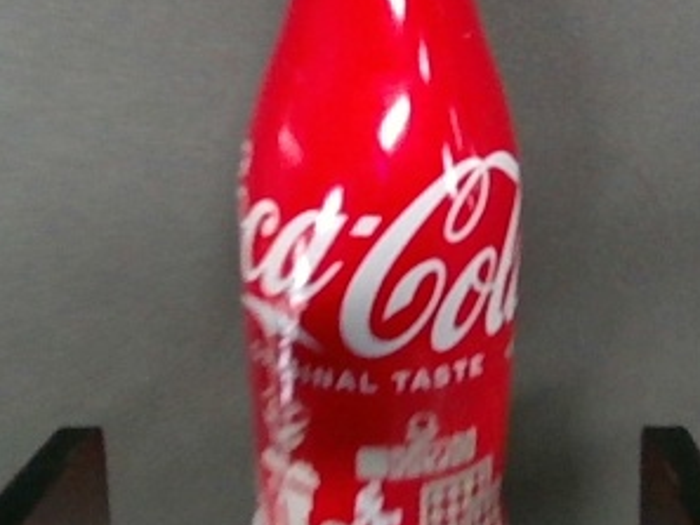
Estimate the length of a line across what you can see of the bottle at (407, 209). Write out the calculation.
True size ≈ 4.6 cm
Edge pixels: (239, 209), (519, 209)
Apparent size = 519 − 239 = 280 px
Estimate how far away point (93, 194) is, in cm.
19.8
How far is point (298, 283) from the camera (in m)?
0.138
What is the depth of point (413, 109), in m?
0.138
